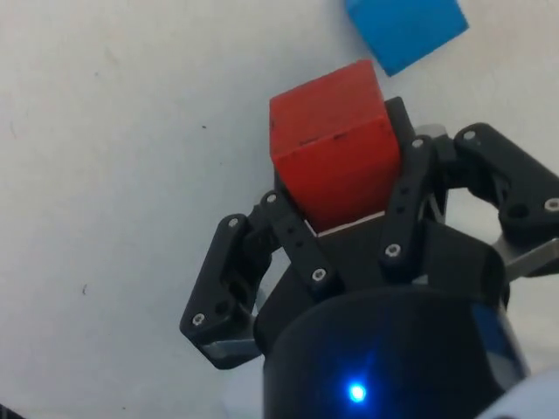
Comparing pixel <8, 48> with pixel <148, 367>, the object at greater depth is pixel <148, 367>.
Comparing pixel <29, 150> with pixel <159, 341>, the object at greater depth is pixel <159, 341>.
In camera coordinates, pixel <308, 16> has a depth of 33.6 cm.
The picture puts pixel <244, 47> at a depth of 34.8 cm.
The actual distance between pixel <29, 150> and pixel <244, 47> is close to 18.1 cm.
